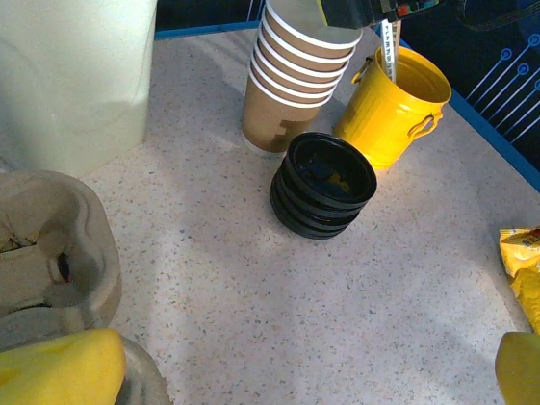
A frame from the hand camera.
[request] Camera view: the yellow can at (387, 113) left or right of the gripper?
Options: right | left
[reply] right
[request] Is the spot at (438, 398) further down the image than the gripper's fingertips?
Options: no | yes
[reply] yes
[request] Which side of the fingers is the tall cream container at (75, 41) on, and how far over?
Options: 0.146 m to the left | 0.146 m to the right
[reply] 0.146 m to the left
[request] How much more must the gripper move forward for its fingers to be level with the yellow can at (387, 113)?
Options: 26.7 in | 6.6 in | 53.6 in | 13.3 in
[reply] 13.3 in
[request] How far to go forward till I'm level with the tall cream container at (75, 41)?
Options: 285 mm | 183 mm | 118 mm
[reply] 183 mm
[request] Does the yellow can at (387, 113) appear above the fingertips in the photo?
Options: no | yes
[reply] yes
